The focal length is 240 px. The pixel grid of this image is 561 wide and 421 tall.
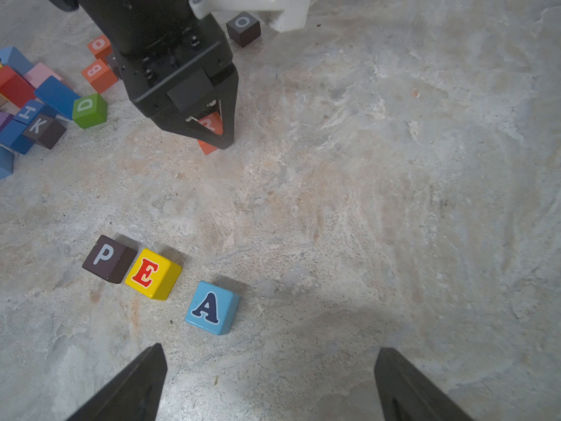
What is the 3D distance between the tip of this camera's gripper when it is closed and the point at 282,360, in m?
0.08

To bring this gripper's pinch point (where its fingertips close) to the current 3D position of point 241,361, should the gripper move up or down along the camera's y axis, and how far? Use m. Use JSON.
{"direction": "down", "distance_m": 0.047}

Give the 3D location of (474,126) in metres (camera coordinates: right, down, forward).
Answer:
(0.175, -0.070, 0.226)

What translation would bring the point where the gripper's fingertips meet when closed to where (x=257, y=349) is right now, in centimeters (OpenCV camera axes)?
(-1.3, 4.0, 7.5)

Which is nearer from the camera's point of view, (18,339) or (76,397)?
(76,397)

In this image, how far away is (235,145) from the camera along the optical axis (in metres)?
0.24

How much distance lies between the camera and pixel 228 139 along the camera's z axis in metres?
0.23

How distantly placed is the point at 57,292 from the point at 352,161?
11.47 inches

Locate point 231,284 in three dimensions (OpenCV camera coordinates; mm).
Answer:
(-40, 57, 189)

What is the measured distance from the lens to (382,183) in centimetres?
21.2

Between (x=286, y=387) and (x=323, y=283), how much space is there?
0.07 meters

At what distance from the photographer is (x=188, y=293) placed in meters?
0.19

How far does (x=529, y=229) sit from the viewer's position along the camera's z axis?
18.5 cm

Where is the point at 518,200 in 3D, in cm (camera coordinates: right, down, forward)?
(18.6, -0.7, 19.5)

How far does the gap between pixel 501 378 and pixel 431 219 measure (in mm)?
103

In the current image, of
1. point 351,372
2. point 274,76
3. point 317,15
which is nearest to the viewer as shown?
point 351,372

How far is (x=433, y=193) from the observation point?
8.03 inches

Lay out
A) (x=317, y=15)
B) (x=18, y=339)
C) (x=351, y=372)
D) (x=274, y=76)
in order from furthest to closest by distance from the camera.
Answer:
(x=317, y=15) > (x=274, y=76) > (x=18, y=339) > (x=351, y=372)

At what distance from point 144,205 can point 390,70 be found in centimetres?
28.6

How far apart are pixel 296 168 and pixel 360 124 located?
3.03 inches

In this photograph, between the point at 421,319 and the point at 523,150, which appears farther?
the point at 523,150

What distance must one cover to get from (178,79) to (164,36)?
1.23 inches

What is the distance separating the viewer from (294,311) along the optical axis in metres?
0.18

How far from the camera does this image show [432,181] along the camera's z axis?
208 millimetres

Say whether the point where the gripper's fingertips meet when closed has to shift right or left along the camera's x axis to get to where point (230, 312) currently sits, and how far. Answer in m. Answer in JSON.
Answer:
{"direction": "left", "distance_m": 0.033}

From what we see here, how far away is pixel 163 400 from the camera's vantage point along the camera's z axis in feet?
0.52

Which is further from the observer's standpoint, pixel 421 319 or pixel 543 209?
pixel 543 209
